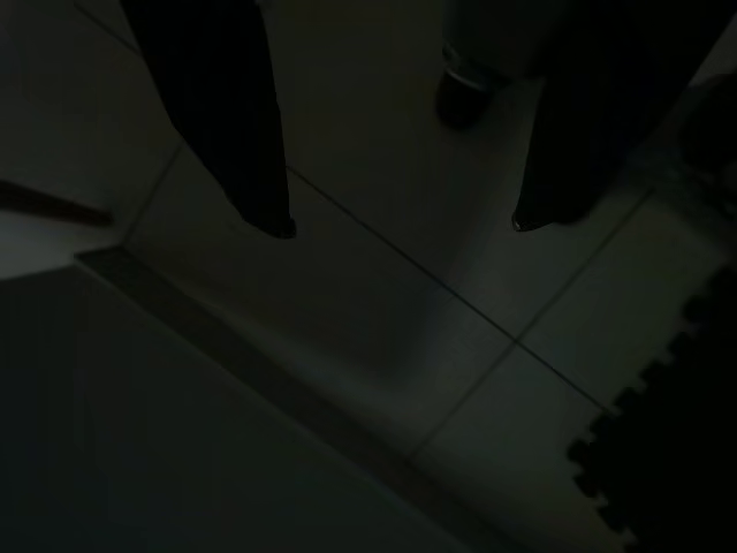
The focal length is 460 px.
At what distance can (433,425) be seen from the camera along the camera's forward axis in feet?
2.434

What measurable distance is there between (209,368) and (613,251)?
598 mm

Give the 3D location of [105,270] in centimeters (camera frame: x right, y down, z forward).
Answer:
(-40.1, -1.6, 70.1)

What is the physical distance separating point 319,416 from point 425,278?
0.887 feet

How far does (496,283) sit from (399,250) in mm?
154

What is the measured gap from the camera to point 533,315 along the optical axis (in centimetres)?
67.8

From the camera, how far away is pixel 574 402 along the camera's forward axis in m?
0.692

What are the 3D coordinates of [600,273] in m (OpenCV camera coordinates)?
(0.335, -0.010, 0.650)

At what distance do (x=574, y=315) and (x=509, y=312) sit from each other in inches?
3.62

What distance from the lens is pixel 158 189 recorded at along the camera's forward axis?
75.3 cm

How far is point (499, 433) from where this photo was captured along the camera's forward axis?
0.725 metres

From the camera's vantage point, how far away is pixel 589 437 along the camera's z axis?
69.1 cm

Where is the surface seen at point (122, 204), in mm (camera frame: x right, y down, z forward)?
(-409, -128, 767)

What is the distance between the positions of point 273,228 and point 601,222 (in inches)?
25.49

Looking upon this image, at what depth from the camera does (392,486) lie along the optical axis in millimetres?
683

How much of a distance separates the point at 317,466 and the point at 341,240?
329 millimetres

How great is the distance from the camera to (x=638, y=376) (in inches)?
26.15

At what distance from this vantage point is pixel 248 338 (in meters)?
0.763
